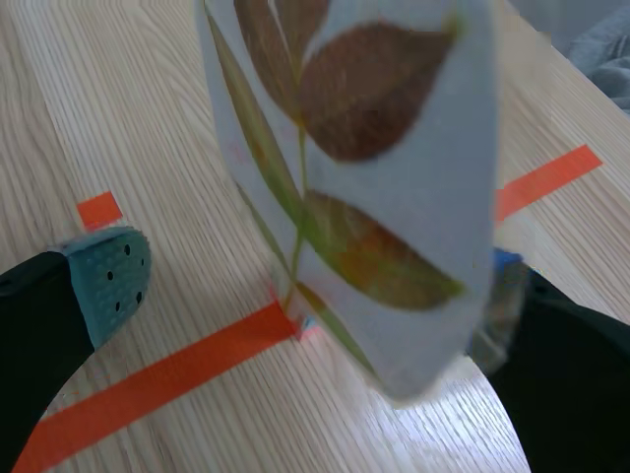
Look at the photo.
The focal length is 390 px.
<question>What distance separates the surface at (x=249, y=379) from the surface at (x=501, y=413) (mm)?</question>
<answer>129 mm</answer>
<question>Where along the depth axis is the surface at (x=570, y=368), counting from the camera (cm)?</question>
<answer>6.9 cm</answer>
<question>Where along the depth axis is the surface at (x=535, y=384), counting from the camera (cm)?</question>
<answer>7.8 cm</answer>
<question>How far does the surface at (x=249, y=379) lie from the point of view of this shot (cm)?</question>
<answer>18.6 cm</answer>
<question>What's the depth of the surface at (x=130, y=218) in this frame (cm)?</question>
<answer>21.5 cm</answer>
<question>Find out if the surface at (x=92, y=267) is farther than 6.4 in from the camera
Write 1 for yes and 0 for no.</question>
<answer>0</answer>
